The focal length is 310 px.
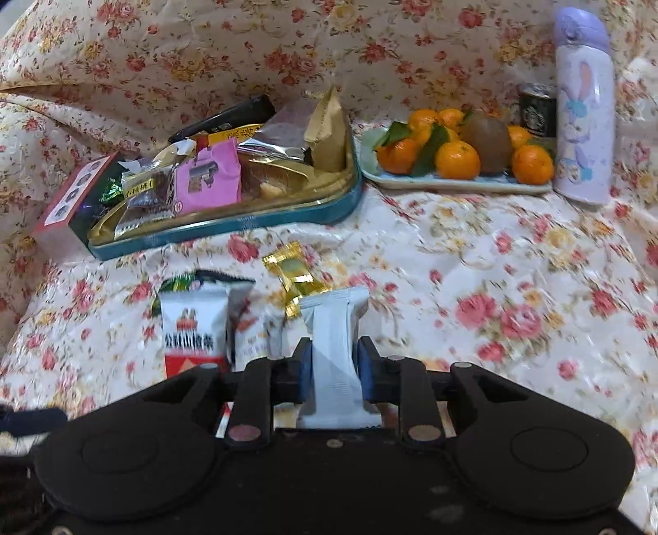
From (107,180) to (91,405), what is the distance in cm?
27.1

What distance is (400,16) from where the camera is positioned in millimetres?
219

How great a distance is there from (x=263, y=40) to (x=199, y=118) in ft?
0.504

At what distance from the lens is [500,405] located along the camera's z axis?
0.061m

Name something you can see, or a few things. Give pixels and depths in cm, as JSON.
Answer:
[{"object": "gold-wrapped candy", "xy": [294, 272], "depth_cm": 19.8}, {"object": "pale blue-white snack packet", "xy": [334, 325], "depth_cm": 13.9}, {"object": "lilac rabbit bottle", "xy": [582, 124], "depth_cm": 18.1}, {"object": "teal tin tray", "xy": [230, 226], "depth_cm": 23.2}, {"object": "dark can", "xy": [537, 111], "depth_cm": 23.5}, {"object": "red-and-white wafer packet", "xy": [193, 329], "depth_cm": 15.5}]

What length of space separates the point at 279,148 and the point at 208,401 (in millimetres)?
232

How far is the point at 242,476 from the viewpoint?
0.144 ft

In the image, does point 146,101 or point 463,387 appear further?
point 146,101

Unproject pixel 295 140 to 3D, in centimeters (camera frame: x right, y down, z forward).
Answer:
(-3.8, -12.1, 26.6)

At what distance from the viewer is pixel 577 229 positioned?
0.633 feet

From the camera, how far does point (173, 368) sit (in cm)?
15.2

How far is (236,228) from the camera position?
233 mm

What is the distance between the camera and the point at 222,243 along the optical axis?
0.229m

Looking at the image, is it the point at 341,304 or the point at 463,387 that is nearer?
the point at 463,387

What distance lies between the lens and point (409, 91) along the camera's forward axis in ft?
0.992

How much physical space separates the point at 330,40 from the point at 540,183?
0.250 m

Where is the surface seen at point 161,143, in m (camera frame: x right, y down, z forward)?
(-0.254, -0.183, 0.365)

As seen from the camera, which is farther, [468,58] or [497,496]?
[468,58]
